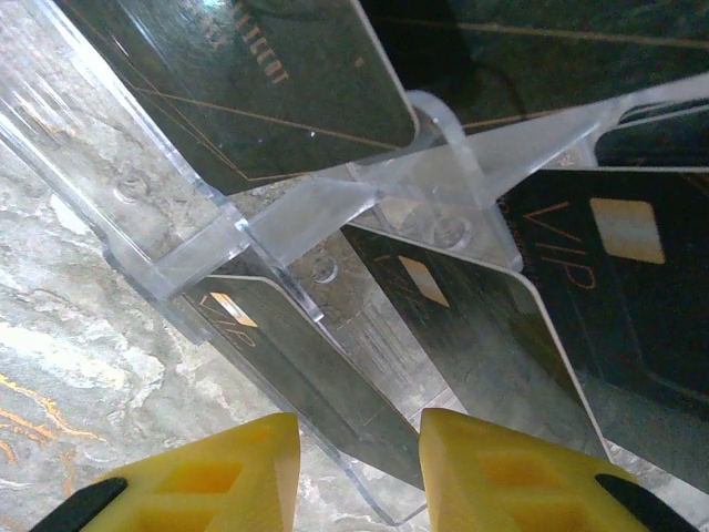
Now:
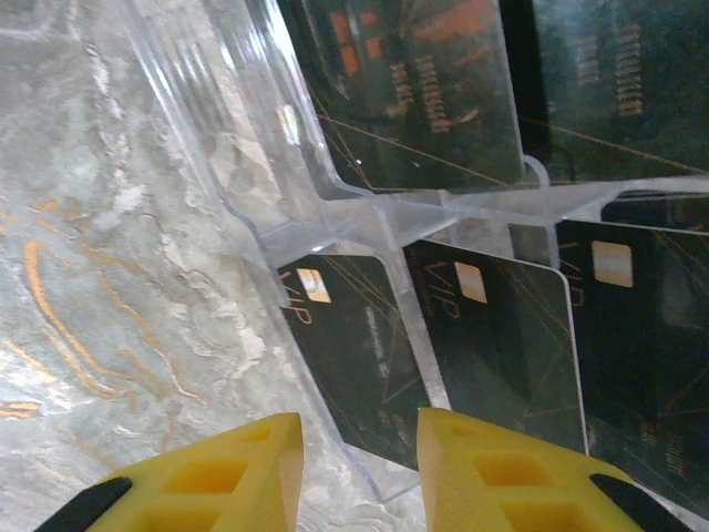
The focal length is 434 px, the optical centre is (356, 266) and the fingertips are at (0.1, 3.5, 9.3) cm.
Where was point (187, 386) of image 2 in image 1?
[74, 424]
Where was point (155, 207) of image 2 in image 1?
out of view
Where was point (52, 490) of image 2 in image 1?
out of view
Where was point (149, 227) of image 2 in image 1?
out of view
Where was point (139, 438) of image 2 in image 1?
[30, 488]
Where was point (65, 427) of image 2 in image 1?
out of view
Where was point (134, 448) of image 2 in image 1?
[29, 499]
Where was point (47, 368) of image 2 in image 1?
out of view
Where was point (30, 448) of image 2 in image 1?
out of view
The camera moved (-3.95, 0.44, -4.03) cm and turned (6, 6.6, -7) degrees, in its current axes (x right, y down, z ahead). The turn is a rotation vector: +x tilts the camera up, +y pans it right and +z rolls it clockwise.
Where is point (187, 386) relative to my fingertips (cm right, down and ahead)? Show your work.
In image 1: (74, 424)
Lens distortion: small
With the camera's turn undone = (74, 424) rotated by (-6, -6.6, 7) degrees = (-41, 451)
Disparity in x = -41 - 187 = -228 px
Pixels from centre = -41 - 356 = -397 px
Depth = (focal length * move right - pixels from centre * move ahead) / disparity = (434 * (-3.95) - (-397) * (-4.03)) / (-228) = (-1714.3 - 1599.91) / (-228) = -3314.21 / (-228) = 14.5 cm
Right of the camera = (x - centre x) * depth / focal length = (187 - 356) * 14.5 / 434 = -5.6 cm
Down from the camera = (y - centre y) * depth / focal length = (386 - 266) * 14.5 / 434 = 4.0 cm
Offset = (right, down, depth) - fingertips = (-5.6, 4.0, 14.5) - (0.1, 3.5, 9.3) = (-5.7, 0.5, 5.2) cm
If I closed now, would that point be between the fingertips? no
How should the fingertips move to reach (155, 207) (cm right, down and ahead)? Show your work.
In image 1: out of view, so can't triangulate
Depth: about 12.4 cm
Right of the camera = (x - centre x) * depth / focal length = (155 - 356) * 12.4 / 434 = -5.7 cm
Down from the camera = (y - centre y) * depth / focal length = (207 - 266) * 12.4 / 434 = -1.7 cm
Offset = (right, down, depth) - fingertips = (-5.7, -1.7, 12.4) - (0.1, 3.5, 9.3) = (-5.8, -5.2, 3.1) cm
If I closed now, would that point be between the fingertips? no
